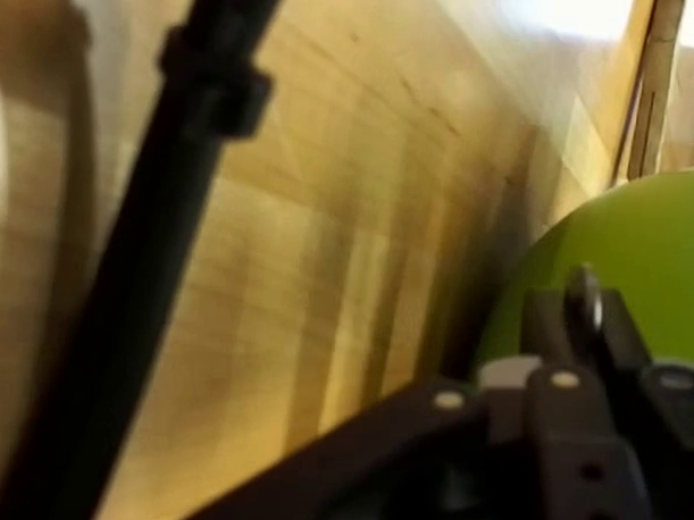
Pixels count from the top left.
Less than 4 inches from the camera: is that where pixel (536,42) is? No.
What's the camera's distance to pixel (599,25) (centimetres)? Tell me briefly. Looking through the camera, pixel (599,25) is about 31.7 centimetres away.
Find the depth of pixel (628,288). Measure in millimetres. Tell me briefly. The distance from the camera to pixel (628,288) is 191 millimetres.
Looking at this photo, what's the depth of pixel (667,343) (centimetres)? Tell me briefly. From the lens, pixel (667,343) is about 17.7 centimetres away.
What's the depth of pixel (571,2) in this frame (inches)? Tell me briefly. The range from the camera to pixel (571,2) is 10.7 inches.
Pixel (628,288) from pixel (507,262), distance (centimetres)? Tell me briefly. Pixel (628,288) and pixel (507,262) are 7.9 centimetres apart.
